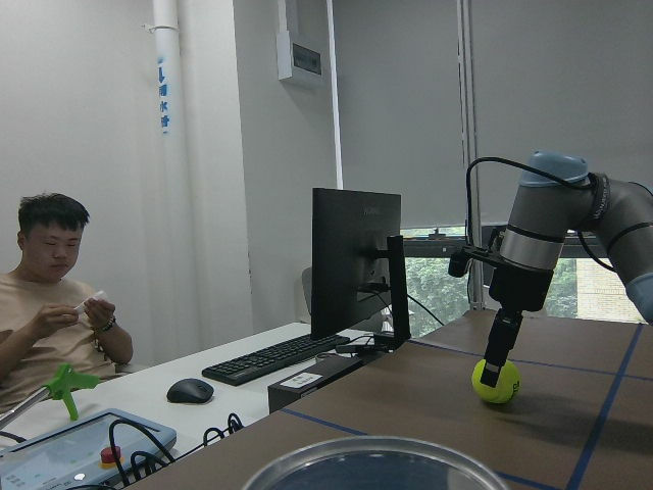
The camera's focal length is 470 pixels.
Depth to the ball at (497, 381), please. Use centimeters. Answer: Its depth is about 67.2 centimeters.
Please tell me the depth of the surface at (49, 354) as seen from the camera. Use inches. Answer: Close to 51.0 inches.
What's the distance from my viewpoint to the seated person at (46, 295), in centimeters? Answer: I'd estimate 132.3 centimeters.
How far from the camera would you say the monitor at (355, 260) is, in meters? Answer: Approximately 1.105 meters.
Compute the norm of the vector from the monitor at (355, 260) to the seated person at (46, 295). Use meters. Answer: About 0.885 meters apart.
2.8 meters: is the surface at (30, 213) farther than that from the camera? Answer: No
